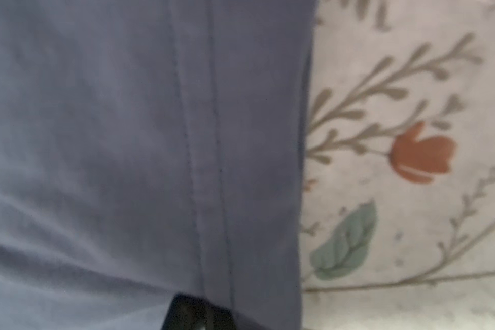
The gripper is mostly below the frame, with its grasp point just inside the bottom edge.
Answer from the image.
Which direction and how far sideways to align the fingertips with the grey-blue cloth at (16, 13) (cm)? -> 3.6 centimetres left.
